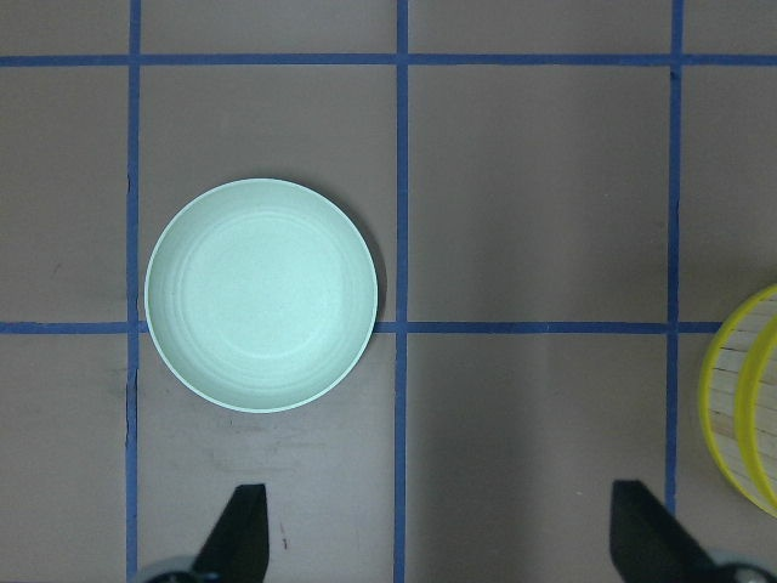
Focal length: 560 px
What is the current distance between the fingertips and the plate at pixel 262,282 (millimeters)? The plate at pixel 262,282 is located 375 mm from the end effector's fingertips.
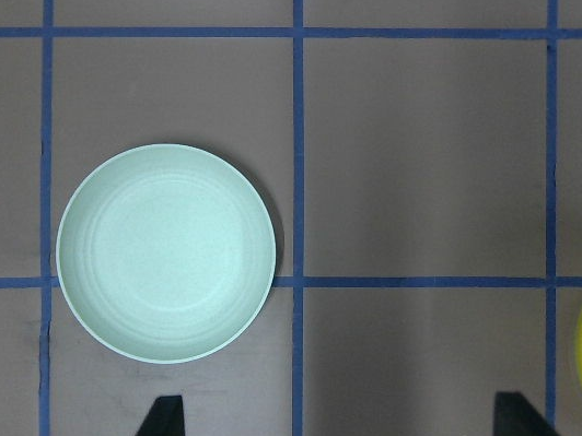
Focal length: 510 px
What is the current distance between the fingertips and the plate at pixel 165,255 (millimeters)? The plate at pixel 165,255 is located 355 mm from the end effector's fingertips.
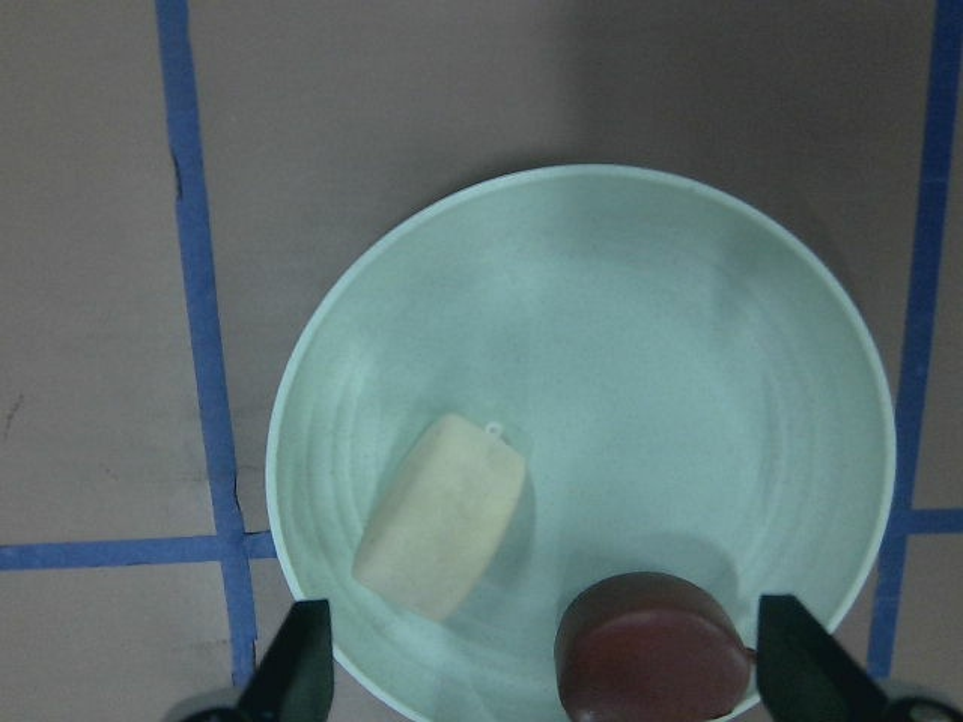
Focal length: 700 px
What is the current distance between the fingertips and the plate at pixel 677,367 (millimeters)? The plate at pixel 677,367 is located 108 mm from the end effector's fingertips.
